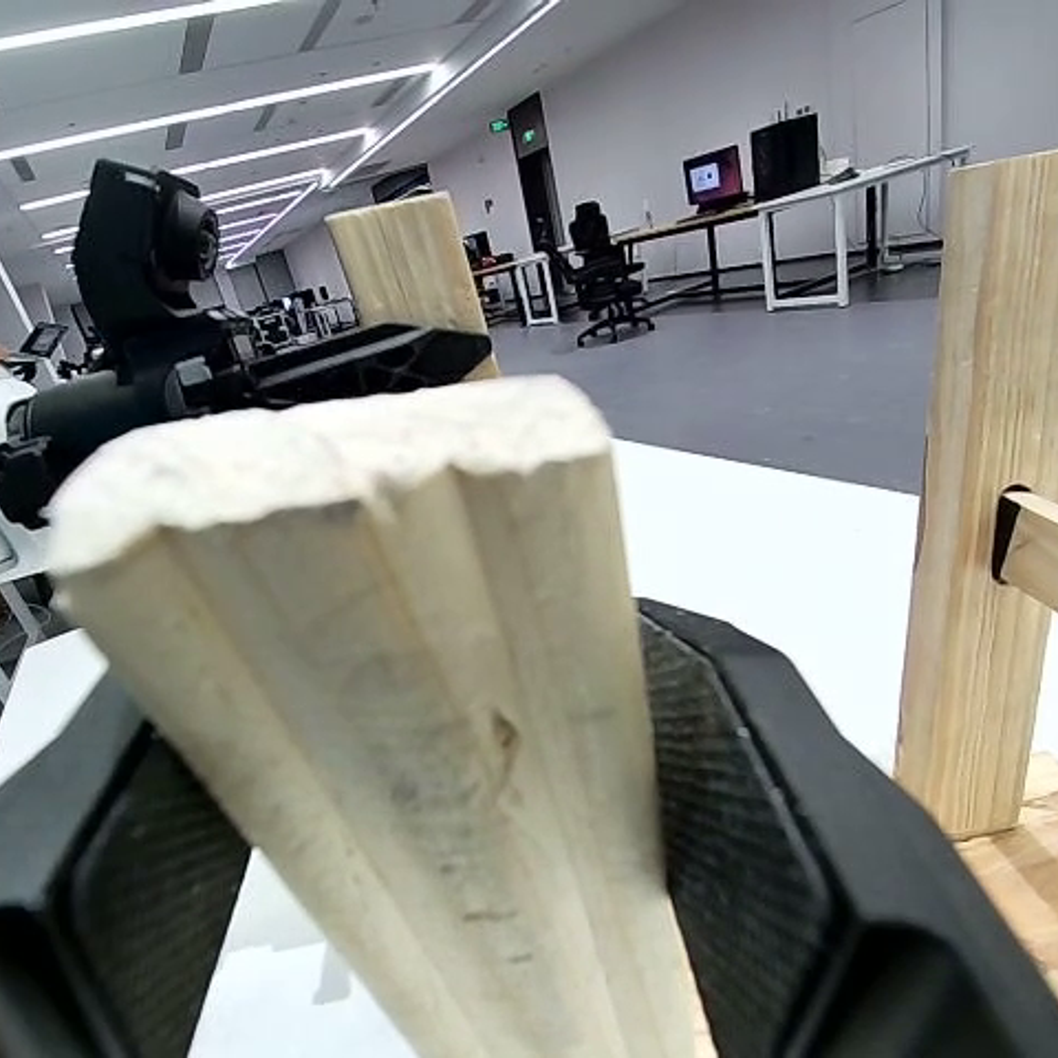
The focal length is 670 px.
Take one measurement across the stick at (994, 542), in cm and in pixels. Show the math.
Actual span ≈ 21.5 cm
Endpoints: (967, 835), (1031, 157)
Apparent span = √((1031 - 967)² + (835 - 157)²) = 681 px
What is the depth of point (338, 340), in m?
0.20
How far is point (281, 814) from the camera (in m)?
0.07
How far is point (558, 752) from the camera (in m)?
0.07
